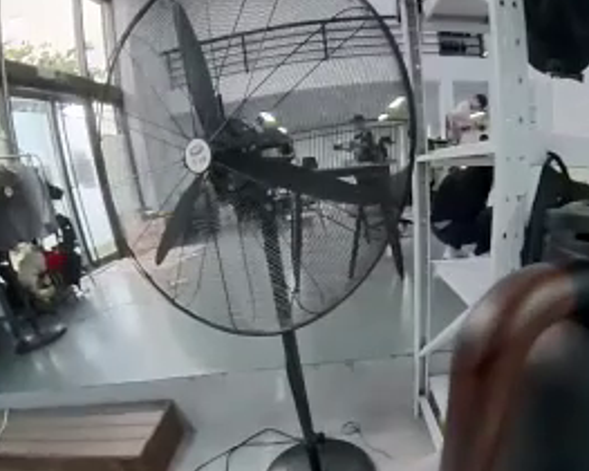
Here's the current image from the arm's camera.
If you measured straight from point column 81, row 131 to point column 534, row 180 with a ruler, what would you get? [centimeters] ~525.6 cm
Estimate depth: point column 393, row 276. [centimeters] ~213.2 cm
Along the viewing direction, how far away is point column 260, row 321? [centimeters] ~80.2 cm
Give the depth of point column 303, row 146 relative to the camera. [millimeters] ~682 mm
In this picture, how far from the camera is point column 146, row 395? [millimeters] ~1392 mm
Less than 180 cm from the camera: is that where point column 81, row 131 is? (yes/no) no
